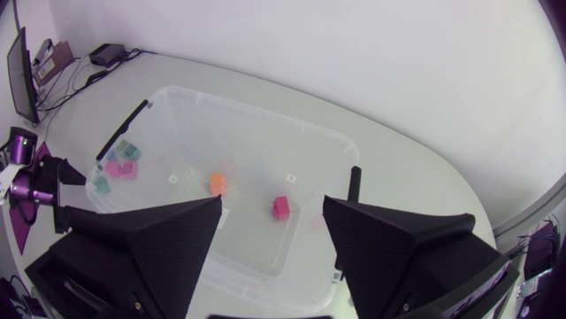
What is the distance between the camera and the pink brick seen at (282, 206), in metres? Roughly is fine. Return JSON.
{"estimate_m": 0.32}
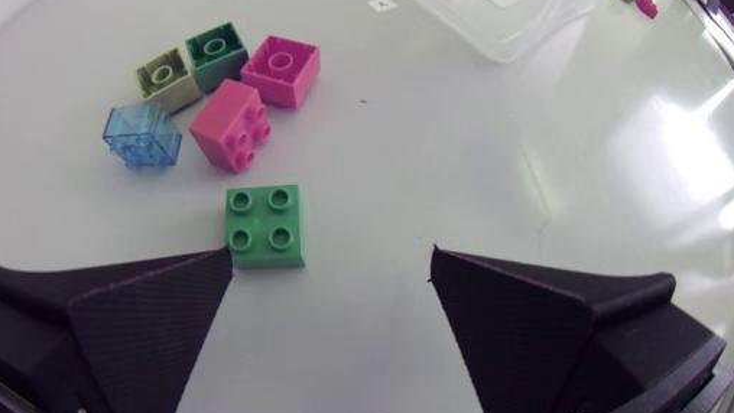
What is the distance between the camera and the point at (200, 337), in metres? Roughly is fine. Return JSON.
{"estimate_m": 0.08}
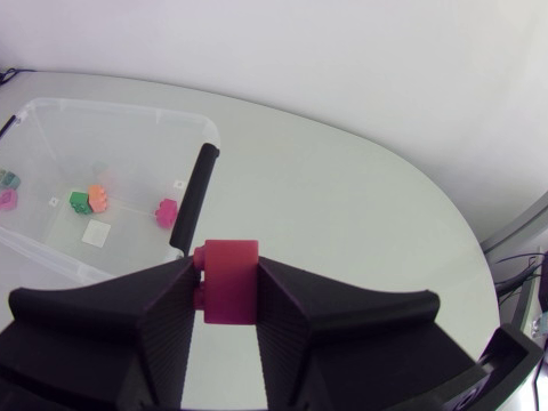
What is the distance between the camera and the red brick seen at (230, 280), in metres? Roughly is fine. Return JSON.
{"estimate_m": 0.09}
